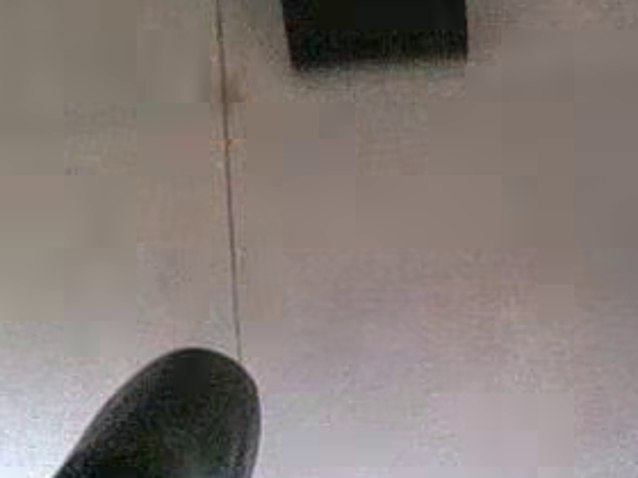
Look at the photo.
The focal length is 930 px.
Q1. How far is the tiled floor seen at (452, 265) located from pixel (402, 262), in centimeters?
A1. ~3.2 centimeters.

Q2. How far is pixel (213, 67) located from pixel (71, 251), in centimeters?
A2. ~15.5 centimeters.

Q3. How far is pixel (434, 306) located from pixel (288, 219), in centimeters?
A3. ~11.1 centimeters.

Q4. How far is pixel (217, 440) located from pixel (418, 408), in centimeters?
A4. ~50.6 centimeters.

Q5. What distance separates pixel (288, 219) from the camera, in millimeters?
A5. ~619 millimeters.

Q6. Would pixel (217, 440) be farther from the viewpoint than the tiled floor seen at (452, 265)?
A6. No.

